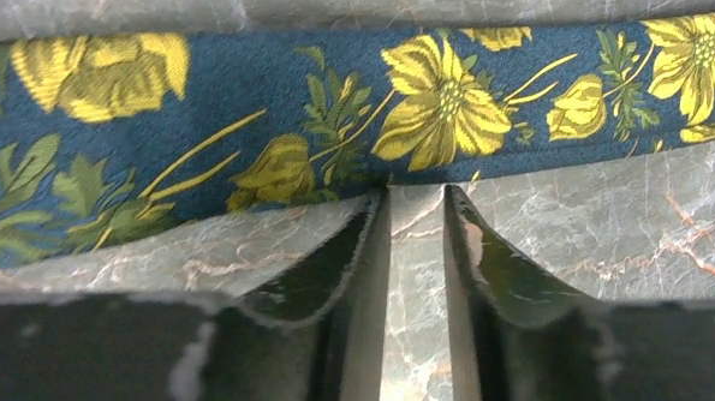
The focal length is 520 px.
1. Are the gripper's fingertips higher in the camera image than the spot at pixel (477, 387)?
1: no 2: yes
2
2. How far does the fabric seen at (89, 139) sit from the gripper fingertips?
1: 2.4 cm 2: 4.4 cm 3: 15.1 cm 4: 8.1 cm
4
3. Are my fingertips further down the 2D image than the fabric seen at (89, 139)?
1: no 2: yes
2
